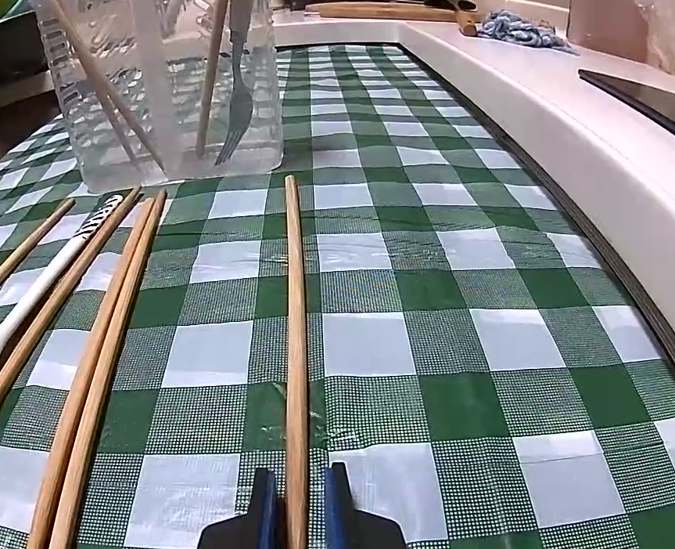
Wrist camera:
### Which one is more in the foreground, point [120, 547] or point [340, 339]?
point [120, 547]

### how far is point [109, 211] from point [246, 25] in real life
about 139 mm

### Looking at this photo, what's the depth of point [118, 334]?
about 174 mm

